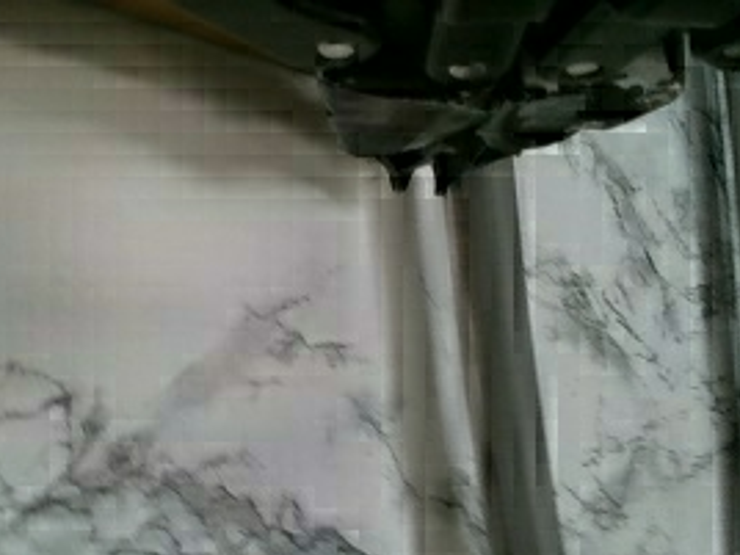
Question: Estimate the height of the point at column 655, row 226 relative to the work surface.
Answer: 0.0 centimeters.

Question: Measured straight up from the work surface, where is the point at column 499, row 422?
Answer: 2.9 centimeters.

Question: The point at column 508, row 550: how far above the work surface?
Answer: 2.9 centimeters.

